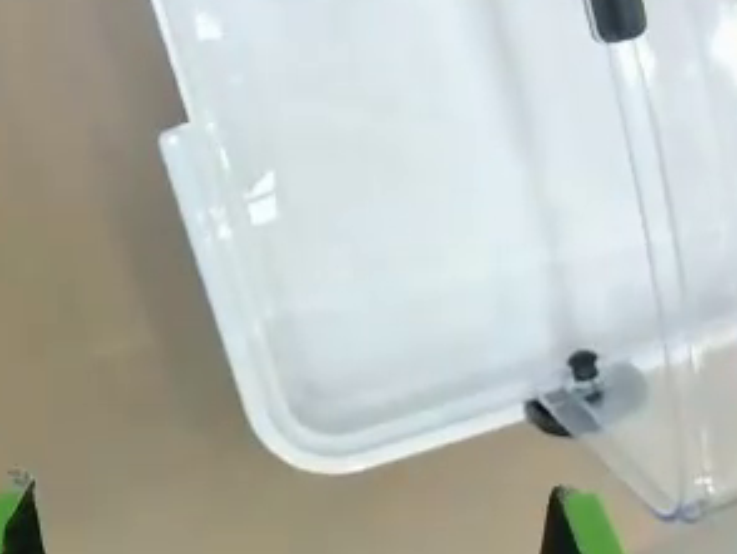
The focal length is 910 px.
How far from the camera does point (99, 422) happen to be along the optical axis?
43.7cm

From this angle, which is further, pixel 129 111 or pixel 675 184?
pixel 675 184

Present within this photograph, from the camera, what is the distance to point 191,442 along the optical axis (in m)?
0.447

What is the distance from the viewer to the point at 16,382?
425 millimetres

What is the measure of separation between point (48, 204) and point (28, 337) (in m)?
0.067

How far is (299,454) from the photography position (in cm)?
42.8

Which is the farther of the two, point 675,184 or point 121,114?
point 675,184

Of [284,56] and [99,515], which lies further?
[99,515]

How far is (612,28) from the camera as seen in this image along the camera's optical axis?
0.727 feet

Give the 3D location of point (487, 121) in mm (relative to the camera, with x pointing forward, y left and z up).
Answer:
(418, -56, 72)

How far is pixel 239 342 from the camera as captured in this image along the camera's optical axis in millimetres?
411

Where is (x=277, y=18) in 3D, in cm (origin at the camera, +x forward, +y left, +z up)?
(39.1, 3.9, 11.4)

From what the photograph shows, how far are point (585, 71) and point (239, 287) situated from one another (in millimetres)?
191

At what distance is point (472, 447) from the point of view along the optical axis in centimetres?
47.2

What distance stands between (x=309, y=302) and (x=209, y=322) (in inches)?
1.95

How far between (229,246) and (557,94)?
0.169 m

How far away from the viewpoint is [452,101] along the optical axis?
413 millimetres

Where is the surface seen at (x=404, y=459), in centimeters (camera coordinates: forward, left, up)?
(46.8, -2.0, -9.5)

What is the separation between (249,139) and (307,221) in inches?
1.83

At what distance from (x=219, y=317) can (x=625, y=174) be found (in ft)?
0.681

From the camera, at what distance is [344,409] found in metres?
0.441
